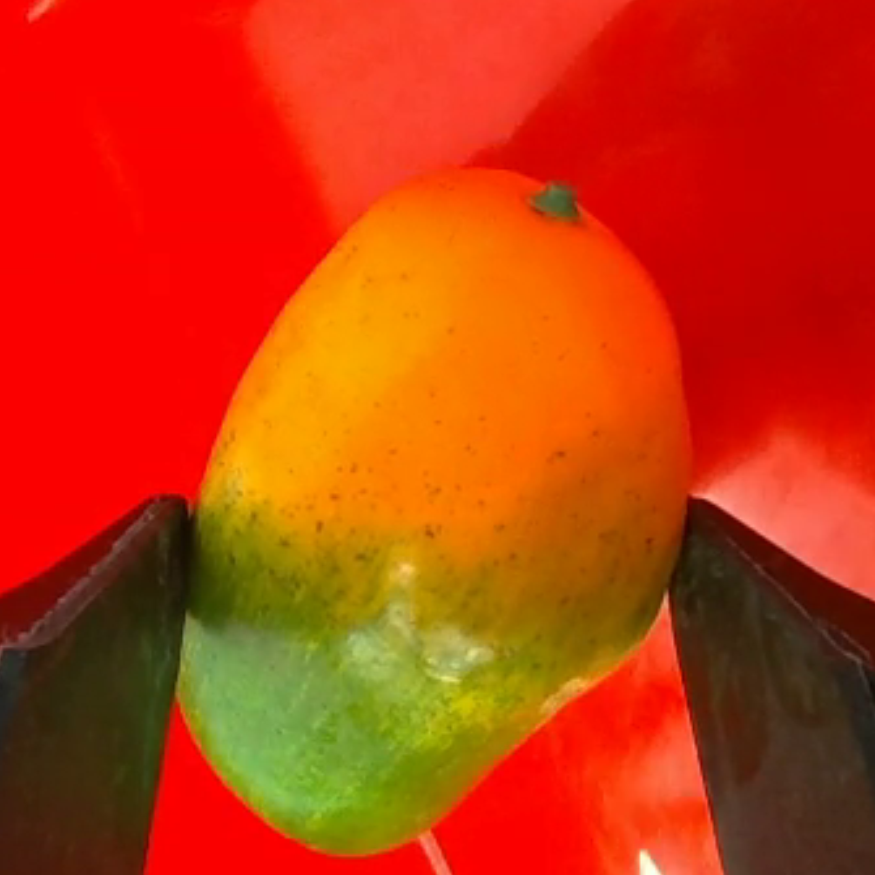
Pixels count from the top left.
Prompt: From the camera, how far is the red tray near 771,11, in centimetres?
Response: Looks like 15.6 cm.

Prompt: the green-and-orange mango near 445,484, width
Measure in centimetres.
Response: My estimate is 8.6 cm.

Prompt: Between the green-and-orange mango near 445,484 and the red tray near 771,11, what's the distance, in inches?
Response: About 3.7 in apart.

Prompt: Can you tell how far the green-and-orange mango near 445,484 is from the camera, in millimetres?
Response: I'd estimate 115 mm.

